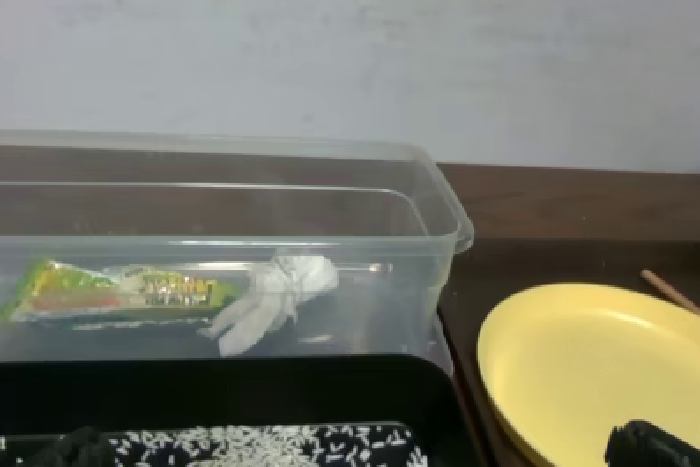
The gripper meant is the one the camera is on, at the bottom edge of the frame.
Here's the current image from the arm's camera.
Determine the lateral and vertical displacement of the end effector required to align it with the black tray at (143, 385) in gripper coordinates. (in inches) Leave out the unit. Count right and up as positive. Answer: (-4.1, -4.2)
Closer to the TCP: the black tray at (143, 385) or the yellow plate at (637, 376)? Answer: black tray
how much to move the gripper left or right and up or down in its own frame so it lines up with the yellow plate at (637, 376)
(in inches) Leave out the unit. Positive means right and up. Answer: (6.7, -5.9)
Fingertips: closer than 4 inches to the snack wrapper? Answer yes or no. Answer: no
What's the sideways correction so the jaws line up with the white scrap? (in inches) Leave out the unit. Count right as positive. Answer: -1.8
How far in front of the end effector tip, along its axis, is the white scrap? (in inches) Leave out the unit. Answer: 6.9
